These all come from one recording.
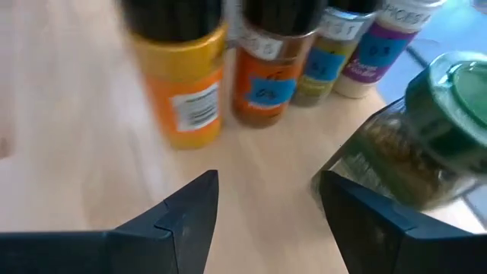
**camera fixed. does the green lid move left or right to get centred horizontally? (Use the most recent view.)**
left

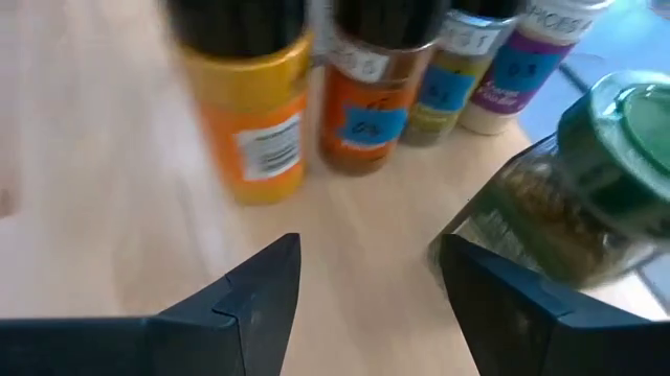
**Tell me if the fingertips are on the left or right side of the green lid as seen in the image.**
left

